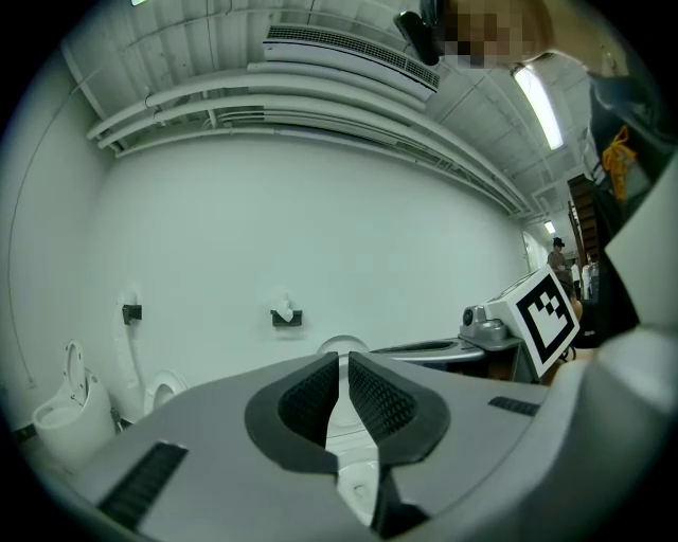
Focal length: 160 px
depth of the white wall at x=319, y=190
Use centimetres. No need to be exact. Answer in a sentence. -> Looking through the camera, the white wall at x=319, y=190 is about 110 centimeters away.
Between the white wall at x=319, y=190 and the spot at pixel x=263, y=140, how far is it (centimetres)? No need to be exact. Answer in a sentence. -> Measured point to point, the spot at pixel x=263, y=140 and the white wall at x=319, y=190 are 70 centimeters apart.
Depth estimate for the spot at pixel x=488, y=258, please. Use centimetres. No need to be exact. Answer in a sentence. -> The image puts the spot at pixel x=488, y=258 at a depth of 160 centimeters.
